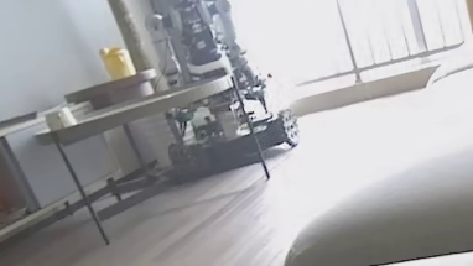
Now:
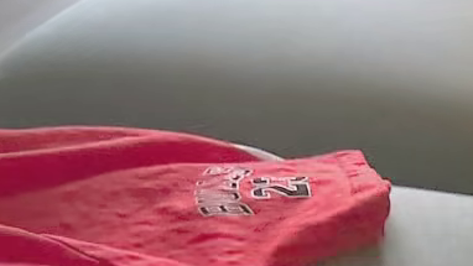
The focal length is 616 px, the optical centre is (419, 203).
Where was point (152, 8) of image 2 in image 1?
[389, 176]
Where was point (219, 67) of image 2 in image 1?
[463, 194]
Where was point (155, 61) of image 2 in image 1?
[413, 203]
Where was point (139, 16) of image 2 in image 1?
[383, 183]
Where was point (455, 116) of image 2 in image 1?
out of view
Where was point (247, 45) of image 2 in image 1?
out of view
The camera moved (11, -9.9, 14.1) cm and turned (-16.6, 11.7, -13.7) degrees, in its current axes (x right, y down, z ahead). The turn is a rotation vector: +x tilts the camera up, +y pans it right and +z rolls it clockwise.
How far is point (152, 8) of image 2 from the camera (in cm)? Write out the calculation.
Match in image 1: (389, 176)
Lens distortion: small
With the camera's turn undone = (389, 176) rotated by (16.6, -11.7, 13.7) degrees = (285, -36)
Parallax in x = 285 - 152 = 133 px
Pixels from centre = 285 - 419 = -134 px
Depth = (focal length × move right - pixels from centre × move ahead) / parallax = (616 × 11 - (-134) × 14.1) / 133 = (6776 - (-1889.4)) / 133 = 8665.4 / 133 = 65.2 cm
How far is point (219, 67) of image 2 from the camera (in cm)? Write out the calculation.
Match in image 1: (463, 194)
Lens distortion: small
With the camera's turn undone = (463, 194) rotated by (16.6, -11.7, 13.7) degrees = (359, 6)
Parallax in x = 359 - 219 = 140 px
Pixels from centre = 359 - 419 = -60 px
Depth = (focal length × move right - pixels from centre × move ahead) / parallax = (616 × 11 - (-60) × 14.1) / 140 = (6776 - (-846)) / 140 = 7622 / 140 = 54.4 cm
